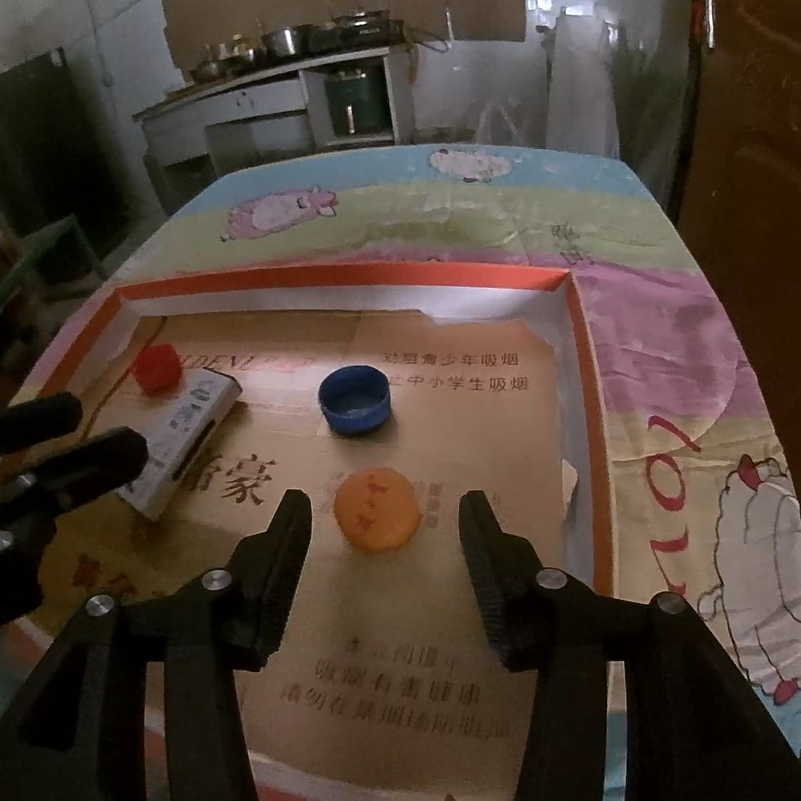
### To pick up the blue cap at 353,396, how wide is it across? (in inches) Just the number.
1.2

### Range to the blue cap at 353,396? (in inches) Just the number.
6.9

